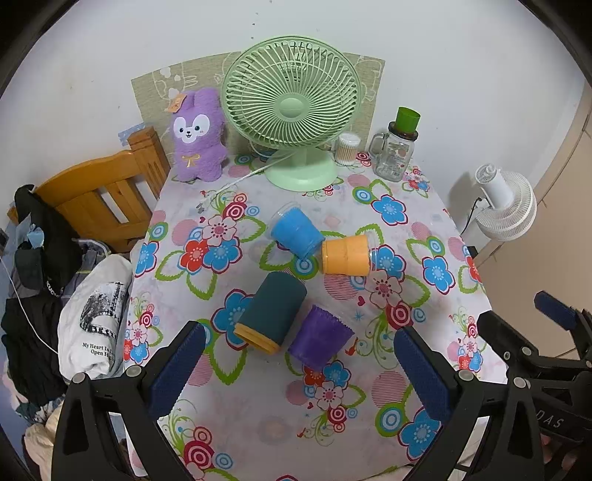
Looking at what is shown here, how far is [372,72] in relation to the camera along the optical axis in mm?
391

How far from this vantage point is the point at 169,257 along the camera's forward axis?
392 mm

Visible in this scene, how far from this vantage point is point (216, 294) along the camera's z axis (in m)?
0.36

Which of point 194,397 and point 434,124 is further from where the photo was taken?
point 434,124

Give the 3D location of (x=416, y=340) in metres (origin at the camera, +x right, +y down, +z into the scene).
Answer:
(0.056, 0.039, 0.091)

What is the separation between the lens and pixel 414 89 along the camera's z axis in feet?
1.39

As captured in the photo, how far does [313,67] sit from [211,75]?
29.9 centimetres

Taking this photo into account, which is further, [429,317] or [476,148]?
[476,148]

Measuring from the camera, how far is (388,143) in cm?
45.0

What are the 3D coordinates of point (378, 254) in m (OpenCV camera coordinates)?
(0.151, -0.006, 0.409)

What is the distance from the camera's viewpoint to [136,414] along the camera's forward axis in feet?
0.14

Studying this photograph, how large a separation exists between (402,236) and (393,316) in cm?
17.4

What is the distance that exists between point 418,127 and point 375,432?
74.8 cm

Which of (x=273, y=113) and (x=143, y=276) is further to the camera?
(x=143, y=276)

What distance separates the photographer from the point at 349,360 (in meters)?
0.31

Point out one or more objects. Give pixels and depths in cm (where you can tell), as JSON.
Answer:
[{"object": "flowered tablecloth", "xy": [258, 418], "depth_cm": 26.0}, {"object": "glass mug jar", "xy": [397, 152]}, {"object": "white fan", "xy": [505, 207]}, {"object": "purple plush toy", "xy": [198, 136], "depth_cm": 41.3}, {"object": "green desk fan", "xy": [296, 111], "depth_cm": 28.8}, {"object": "dark teal cup", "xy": [272, 310], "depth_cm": 29.3}]

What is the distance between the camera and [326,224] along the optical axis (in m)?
0.44

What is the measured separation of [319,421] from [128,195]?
2.518 feet
